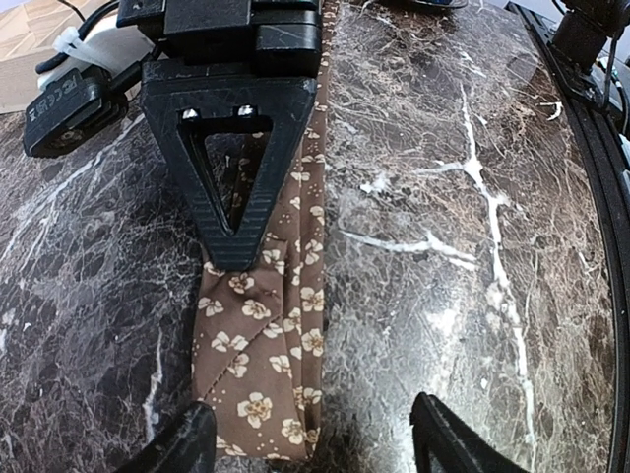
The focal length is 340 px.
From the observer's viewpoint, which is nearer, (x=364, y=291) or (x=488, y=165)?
(x=364, y=291)

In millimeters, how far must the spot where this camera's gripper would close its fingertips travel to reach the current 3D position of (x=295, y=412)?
14

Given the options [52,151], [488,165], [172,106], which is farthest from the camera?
[488,165]

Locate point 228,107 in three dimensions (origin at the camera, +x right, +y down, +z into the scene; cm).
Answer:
(-2.7, -4.6, 11.1)

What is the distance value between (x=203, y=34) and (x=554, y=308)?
203 mm

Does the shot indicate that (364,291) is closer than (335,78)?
Yes

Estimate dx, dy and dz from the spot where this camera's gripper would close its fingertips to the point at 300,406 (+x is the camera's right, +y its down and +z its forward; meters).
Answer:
(-0.005, 0.005, 0.017)

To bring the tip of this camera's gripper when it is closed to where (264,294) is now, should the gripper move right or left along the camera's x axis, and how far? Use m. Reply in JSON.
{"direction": "left", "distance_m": 0.019}

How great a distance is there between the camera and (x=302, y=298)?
0.140 metres

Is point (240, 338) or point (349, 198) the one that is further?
point (349, 198)

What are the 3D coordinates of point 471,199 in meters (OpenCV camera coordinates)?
(0.095, -0.022, 0.180)

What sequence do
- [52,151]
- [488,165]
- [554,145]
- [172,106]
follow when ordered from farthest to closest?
[554,145] → [488,165] → [52,151] → [172,106]

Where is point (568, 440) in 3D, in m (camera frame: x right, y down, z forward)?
(0.131, 0.101, 0.112)

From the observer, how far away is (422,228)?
6.59 inches

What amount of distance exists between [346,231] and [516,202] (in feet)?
0.374

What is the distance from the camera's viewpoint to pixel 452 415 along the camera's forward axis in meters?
0.075

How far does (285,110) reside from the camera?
11.2 centimetres

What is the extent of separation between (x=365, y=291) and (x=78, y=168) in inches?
7.24

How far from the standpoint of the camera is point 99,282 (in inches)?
5.56

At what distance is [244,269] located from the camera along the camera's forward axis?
0.135 meters

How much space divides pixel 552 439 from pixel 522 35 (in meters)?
0.458

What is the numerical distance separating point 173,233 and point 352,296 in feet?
0.297

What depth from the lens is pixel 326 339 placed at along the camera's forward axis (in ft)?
0.449

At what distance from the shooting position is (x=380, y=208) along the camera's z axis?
0.171 meters

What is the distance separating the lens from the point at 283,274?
0.137 m

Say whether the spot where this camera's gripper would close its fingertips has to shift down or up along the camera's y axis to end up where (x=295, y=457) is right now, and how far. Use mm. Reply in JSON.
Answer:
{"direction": "down", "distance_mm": 20}
